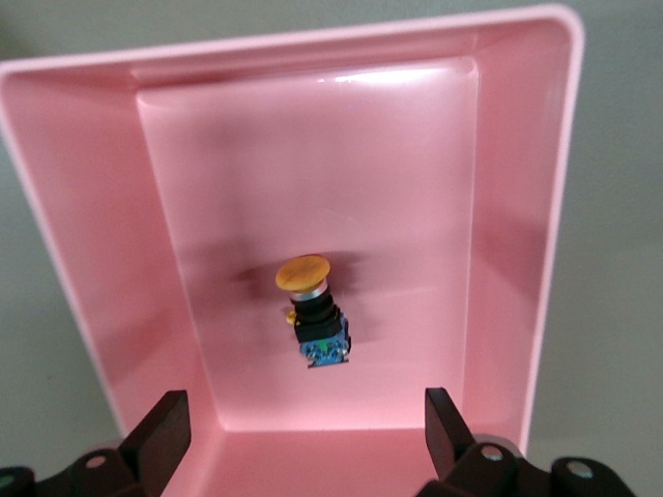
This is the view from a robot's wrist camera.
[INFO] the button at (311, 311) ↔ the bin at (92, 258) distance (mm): 141
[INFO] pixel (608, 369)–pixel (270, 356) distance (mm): 284
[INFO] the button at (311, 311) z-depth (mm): 287
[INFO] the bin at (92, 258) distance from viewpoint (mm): 229
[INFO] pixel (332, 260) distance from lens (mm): 305
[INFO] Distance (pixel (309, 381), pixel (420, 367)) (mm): 97
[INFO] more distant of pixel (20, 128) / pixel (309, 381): pixel (309, 381)
